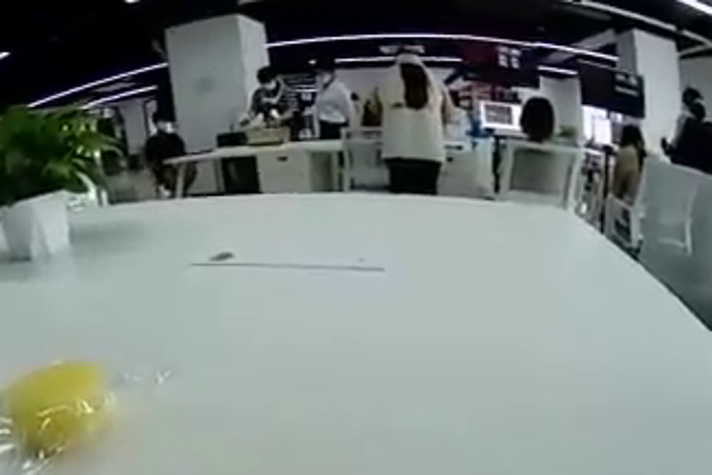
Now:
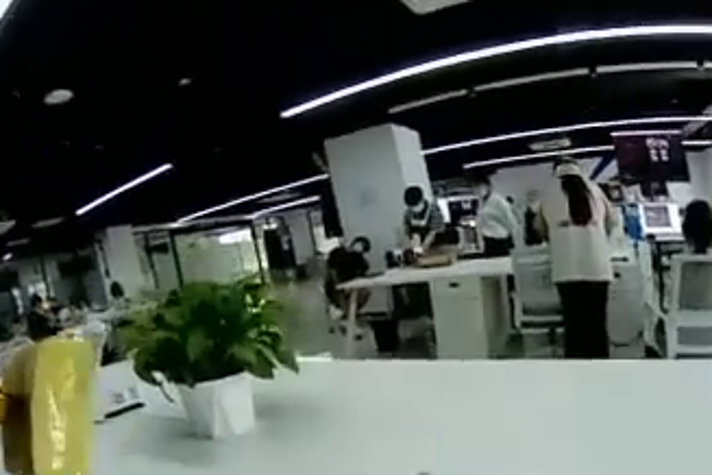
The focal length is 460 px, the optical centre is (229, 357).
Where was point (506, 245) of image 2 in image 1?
[341, 128]
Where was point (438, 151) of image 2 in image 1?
[283, 45]
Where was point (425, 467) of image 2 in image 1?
[226, 250]
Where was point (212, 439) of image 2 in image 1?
[29, 259]
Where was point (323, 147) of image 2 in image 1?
[164, 35]
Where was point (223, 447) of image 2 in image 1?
[39, 262]
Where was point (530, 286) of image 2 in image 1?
[361, 163]
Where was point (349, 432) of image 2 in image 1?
[159, 239]
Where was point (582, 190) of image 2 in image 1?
[421, 78]
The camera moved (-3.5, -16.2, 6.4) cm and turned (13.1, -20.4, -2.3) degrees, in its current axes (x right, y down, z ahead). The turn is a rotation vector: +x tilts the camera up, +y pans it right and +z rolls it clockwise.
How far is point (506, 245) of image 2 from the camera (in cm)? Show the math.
In image 1: (341, 128)
Lens distortion: too large to triangulate
Estimated depth ≈ 339.6 cm
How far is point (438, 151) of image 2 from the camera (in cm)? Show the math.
In image 1: (283, 45)
Lens distortion: too large to triangulate
Estimated depth ≈ 512.6 cm
